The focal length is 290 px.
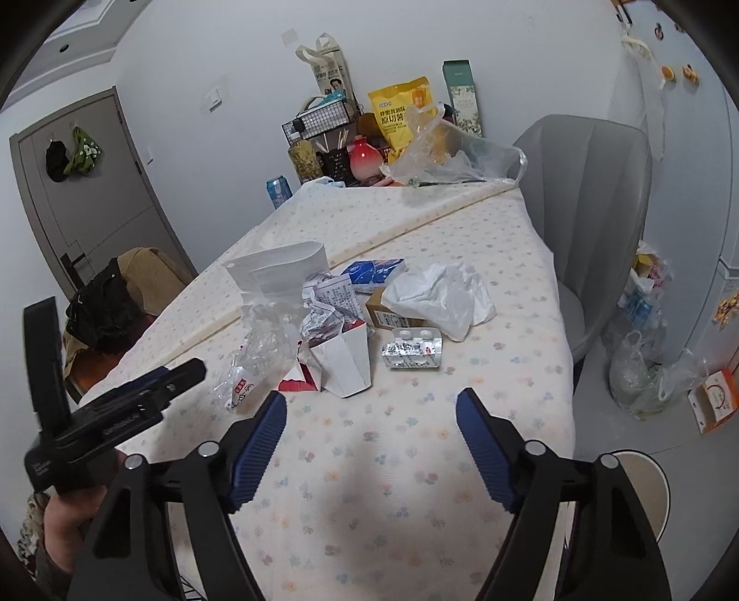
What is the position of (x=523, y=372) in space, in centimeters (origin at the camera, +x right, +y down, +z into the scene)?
(11.6, 4.2, 18.9)

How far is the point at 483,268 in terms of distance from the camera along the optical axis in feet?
0.989

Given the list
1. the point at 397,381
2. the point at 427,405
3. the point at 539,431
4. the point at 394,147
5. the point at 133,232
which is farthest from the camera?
the point at 133,232

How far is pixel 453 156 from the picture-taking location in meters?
0.536

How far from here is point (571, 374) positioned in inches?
7.25

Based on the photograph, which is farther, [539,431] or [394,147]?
[394,147]

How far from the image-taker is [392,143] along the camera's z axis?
72.6 cm

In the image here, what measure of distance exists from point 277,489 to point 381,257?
311mm

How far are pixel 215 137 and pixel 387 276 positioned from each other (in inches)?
53.49

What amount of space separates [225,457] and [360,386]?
153mm

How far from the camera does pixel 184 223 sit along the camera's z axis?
57.79 inches

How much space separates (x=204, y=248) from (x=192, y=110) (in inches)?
35.02

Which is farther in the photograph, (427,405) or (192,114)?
(192,114)

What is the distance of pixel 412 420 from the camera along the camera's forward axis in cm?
19.1

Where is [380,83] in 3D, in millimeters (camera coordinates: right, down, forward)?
(38, -833, 758)

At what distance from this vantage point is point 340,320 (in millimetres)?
231

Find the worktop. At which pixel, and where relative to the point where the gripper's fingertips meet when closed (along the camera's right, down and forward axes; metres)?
(416,463), offset (0.029, 0.057, 0.035)

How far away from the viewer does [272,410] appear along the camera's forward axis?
98 millimetres
